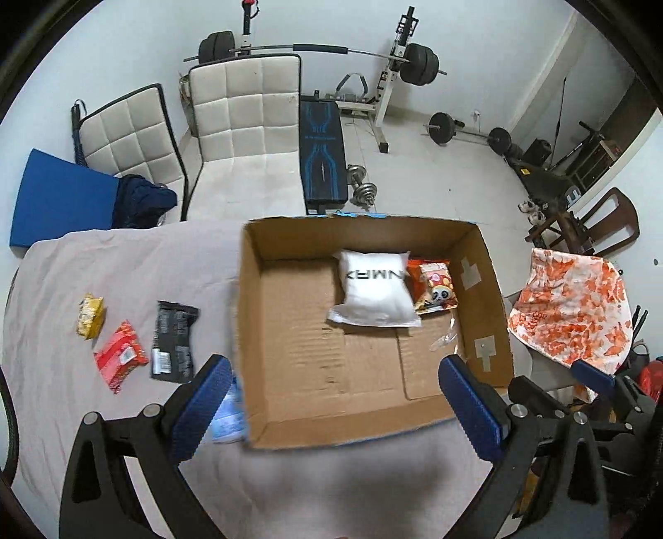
Is the cardboard box @ x=248, y=315 nearer than 20 inches to the camera or not? Yep.
Is the black snack packet @ x=173, y=327 nearer than 7.8 inches to the camera or not? Nope.
Is point x=303, y=117 nearer than 90 inches to the camera or not? Yep.
Is point x=454, y=442 nearer than 30 inches to the camera or not? Yep.
Is point x=153, y=125 nearer than 10 inches to the camera or not? Nope.
Is point x=287, y=380 nearer than 6.8 inches to the camera or not? Nope.
